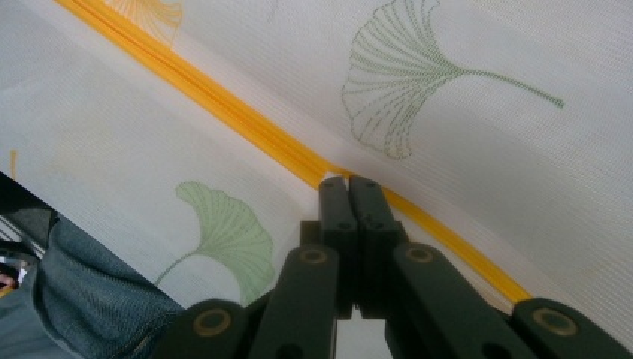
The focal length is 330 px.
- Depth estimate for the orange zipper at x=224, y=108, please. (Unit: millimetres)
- 123 mm
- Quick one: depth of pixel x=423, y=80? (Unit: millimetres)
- 104 mm
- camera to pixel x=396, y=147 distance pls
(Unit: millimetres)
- 110 mm
